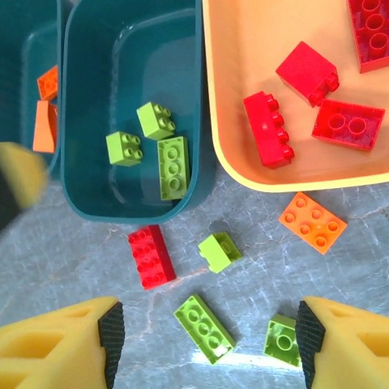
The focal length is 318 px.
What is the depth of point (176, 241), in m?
0.345
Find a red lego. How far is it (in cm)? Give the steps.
Pixel: (153, 256)
Opposite edges: (141, 229), (160, 284)
Apparent size = sqrt((160 - 141)**2 + (284 - 229)**2) = 58 px
True size ~ 6.2 cm
Depth = focal length * true size / apparent size = 318 * 6.2 / 58 = 34.0 cm
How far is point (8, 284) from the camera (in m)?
0.468
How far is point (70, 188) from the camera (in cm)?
33.3
